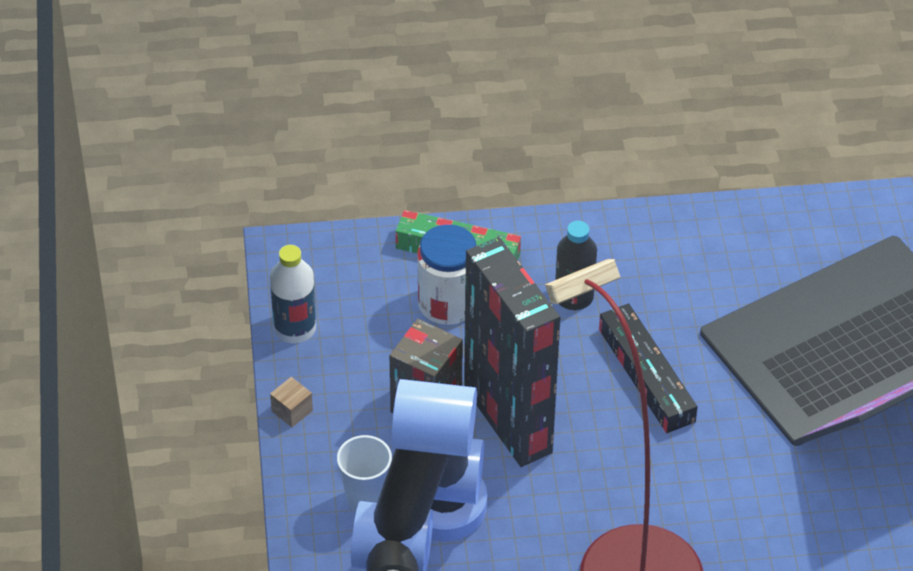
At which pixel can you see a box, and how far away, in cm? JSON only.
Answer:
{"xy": [655, 368], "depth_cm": 369.4}

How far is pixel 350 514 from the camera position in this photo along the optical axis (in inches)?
140.92

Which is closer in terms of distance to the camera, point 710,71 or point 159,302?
point 159,302

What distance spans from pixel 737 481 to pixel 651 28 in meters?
1.918

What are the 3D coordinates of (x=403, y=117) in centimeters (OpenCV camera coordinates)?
(-10.4, -32.8, 520.8)

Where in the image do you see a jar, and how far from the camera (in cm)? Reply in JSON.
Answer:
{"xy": [443, 273], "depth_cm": 370.3}

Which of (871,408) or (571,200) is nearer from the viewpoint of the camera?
(871,408)

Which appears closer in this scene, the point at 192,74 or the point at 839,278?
the point at 839,278

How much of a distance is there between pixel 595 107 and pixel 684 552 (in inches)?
72.63

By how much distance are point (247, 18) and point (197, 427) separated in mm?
1029

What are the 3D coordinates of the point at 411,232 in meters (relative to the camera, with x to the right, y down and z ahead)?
(-0.065, -0.077, 3.848)

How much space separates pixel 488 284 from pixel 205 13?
2077 mm

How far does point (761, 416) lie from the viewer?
12.104 ft

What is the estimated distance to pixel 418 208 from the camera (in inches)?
199.03

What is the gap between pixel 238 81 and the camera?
5.267 m

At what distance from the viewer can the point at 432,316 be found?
148.75 inches

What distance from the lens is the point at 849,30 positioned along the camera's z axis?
211.42 inches

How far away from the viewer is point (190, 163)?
16.820ft

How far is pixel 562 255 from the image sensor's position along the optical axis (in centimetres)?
373.7
